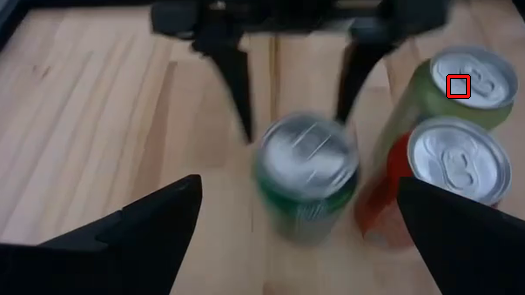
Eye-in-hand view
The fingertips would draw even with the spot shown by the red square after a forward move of 9.0 cm.
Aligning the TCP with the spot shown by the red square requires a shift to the right.
